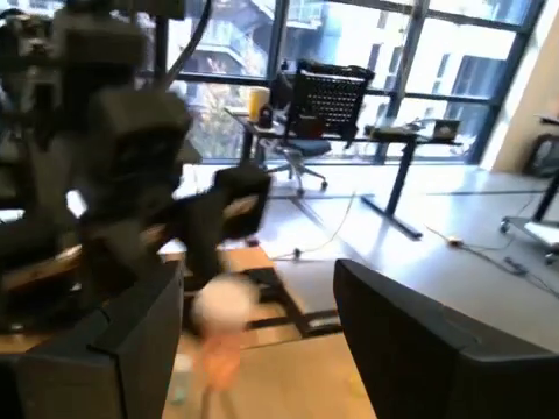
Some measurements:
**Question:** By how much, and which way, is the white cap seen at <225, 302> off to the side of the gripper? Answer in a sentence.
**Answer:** Lining my fingers up with the white cap seen at <225, 302> takes a sideways move of 1.2 centimetres left.

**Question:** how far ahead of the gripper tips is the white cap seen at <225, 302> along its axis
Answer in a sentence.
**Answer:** Moving straight along its axis, the tool tip reaches the level of the white cap seen at <225, 302> after 5.6 centimetres.

